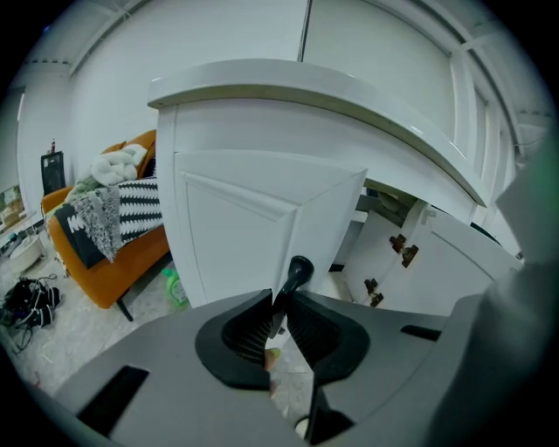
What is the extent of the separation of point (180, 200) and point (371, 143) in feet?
1.202

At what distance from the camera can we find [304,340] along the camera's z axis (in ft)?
0.251

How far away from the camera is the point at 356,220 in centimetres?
67.4

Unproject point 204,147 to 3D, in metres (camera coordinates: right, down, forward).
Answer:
(-0.124, -0.129, 0.187)

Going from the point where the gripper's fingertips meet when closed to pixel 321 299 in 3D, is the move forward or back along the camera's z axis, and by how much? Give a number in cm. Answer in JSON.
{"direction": "back", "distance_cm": 2.3}

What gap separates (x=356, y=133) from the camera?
17.0cm

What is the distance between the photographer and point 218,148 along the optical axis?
18.8 cm

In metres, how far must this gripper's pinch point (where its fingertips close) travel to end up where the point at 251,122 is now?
0.225

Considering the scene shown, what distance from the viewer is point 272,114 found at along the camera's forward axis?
0.547 ft

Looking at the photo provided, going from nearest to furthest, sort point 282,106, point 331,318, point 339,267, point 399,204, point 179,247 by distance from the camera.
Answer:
point 331,318 → point 282,106 → point 179,247 → point 399,204 → point 339,267

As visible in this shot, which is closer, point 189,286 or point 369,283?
point 189,286

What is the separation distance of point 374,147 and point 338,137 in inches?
2.69

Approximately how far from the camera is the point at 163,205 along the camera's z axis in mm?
231

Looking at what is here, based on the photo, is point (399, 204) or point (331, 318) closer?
point (331, 318)

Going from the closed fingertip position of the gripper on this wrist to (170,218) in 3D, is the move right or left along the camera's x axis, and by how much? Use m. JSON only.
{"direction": "left", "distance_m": 0.245}

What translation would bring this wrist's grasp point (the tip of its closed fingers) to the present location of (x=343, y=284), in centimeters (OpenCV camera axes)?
(29.2, 22.3, 43.3)

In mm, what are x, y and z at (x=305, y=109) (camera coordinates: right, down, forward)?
(41, -175, 161)

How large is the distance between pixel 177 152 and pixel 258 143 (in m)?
0.153

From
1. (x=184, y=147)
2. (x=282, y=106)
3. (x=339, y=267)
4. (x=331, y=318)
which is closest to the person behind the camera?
(x=331, y=318)

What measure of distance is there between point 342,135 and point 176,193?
0.317 m

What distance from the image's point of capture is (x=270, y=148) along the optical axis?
0.189 metres

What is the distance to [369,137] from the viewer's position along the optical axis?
17.1 centimetres

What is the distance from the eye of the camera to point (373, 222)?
44.8 centimetres

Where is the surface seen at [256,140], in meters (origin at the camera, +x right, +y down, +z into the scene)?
(-0.034, -0.132, 0.184)

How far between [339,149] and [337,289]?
21.51 inches

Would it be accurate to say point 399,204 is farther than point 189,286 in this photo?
Yes

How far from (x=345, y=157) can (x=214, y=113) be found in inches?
8.87
